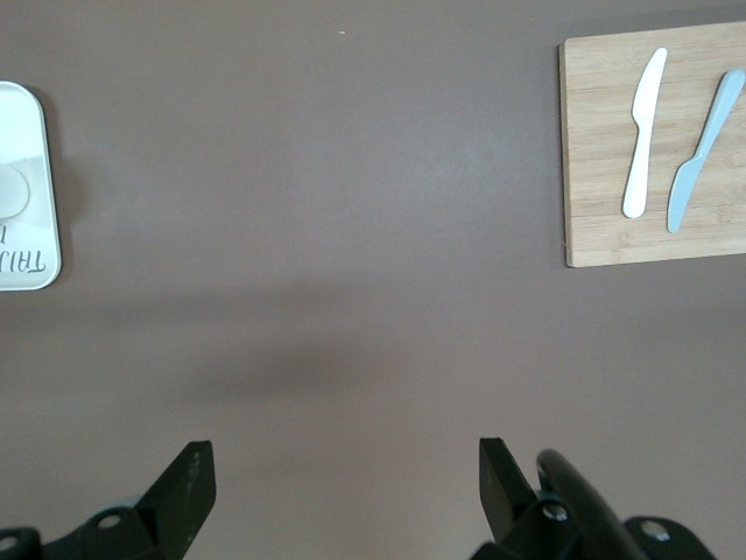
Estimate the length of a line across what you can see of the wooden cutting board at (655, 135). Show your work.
Real size ≈ 23.8 cm
Edge pixels: (652, 31), (660, 260)
Apparent size = √((660 - 652)² + (260 - 31)²) = 229 px
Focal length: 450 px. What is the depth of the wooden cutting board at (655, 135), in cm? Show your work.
Distance = focal length · real size / apparent size = 450 · 23.8 / 229 = 46.8 cm
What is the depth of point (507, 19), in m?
0.472
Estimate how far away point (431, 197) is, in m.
0.496
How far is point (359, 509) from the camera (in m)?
0.544
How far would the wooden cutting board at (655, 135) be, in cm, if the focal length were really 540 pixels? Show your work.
Distance = focal length · real size / apparent size = 540 · 23.8 / 229 = 56.1 cm
